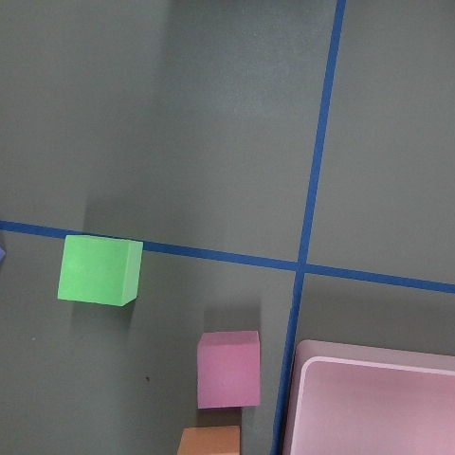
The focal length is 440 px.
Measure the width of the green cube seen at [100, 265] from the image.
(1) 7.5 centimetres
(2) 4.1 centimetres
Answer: (1) 7.5 centimetres
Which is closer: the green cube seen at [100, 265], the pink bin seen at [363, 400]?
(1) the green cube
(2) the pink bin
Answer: (1) the green cube
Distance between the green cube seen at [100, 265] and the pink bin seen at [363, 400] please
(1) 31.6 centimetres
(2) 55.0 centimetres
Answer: (1) 31.6 centimetres
